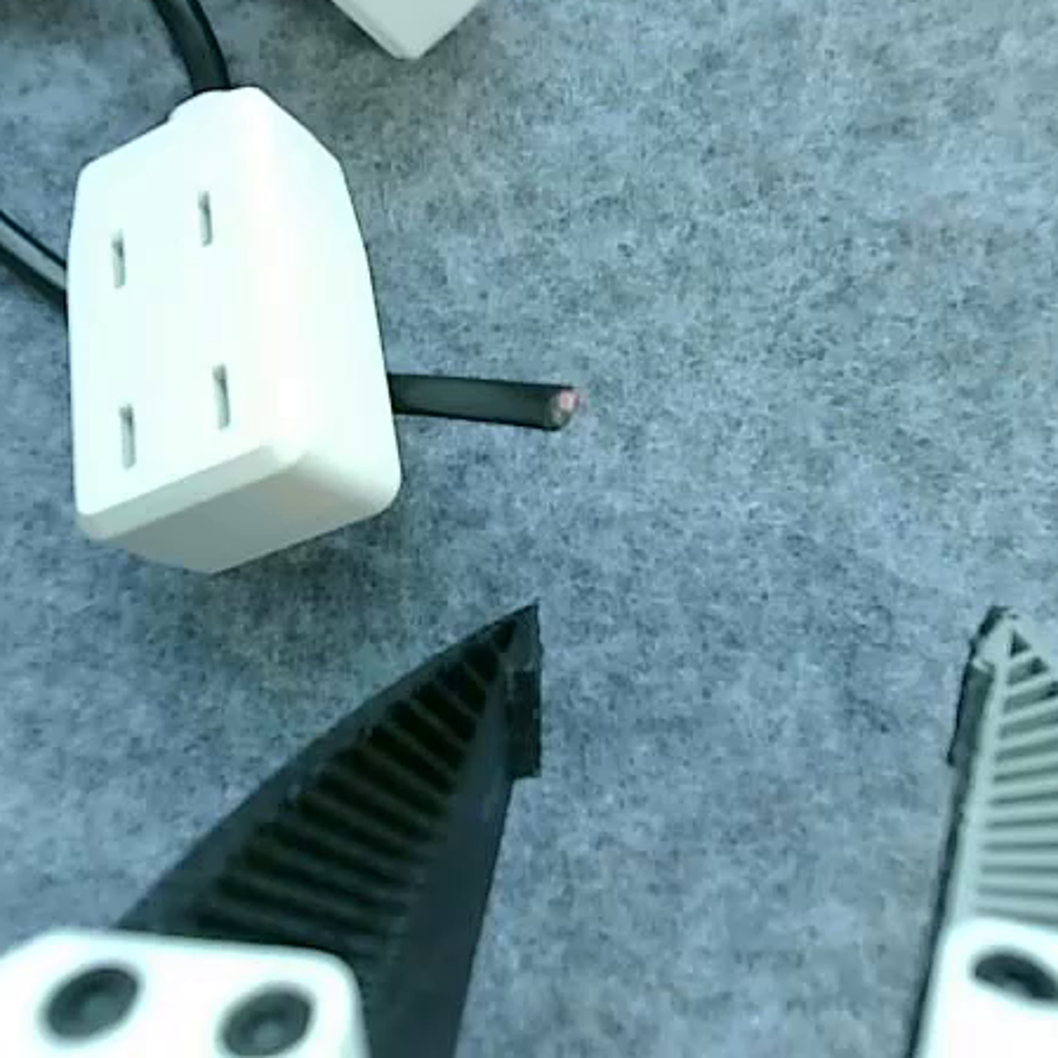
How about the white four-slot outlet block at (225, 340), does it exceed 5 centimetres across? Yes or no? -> no
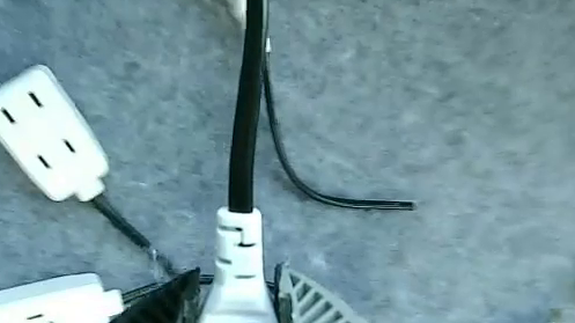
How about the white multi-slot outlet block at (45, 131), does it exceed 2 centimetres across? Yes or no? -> yes
